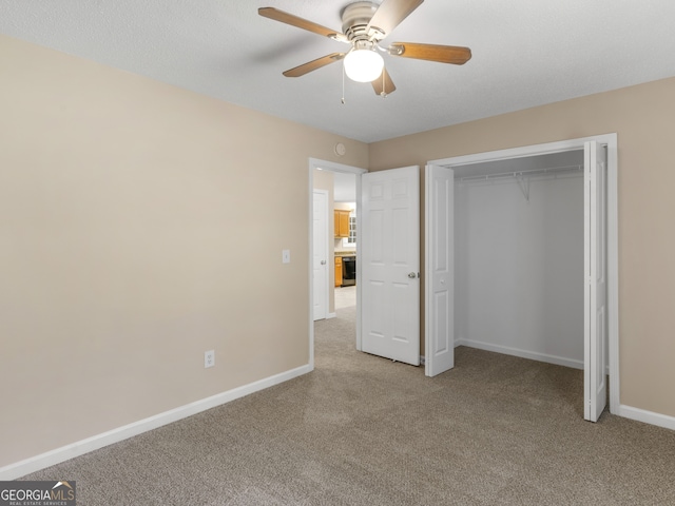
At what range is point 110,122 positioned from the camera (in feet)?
8.39

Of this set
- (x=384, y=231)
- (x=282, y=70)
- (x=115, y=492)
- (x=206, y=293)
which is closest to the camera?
(x=115, y=492)

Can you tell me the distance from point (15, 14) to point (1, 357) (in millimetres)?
1747

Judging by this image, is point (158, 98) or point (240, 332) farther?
point (240, 332)

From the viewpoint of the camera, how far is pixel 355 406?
10.2ft

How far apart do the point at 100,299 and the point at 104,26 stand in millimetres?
1550

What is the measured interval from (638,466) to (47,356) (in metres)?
3.44

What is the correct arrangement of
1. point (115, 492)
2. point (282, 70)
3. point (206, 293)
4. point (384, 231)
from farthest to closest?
point (384, 231)
point (206, 293)
point (282, 70)
point (115, 492)

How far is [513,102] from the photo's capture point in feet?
10.6

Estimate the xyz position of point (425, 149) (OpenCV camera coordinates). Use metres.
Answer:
(0.89, -1.05, 4.08)

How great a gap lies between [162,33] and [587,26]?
7.24 ft

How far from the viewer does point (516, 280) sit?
453 centimetres

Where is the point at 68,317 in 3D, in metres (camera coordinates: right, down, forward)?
(-1.60, 0.38, 2.39)

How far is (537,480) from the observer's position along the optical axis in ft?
7.11

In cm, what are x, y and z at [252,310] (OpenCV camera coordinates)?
(-72, 49, 341)

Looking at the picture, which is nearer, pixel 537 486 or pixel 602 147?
pixel 537 486

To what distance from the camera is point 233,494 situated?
6.78ft

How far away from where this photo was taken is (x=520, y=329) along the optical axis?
4492mm

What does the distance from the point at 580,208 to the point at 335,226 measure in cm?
668

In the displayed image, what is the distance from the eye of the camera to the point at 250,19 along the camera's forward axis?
6.58 feet

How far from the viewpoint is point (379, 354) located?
14.4 feet

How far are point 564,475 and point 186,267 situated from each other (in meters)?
2.71

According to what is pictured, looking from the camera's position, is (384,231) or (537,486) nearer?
(537,486)
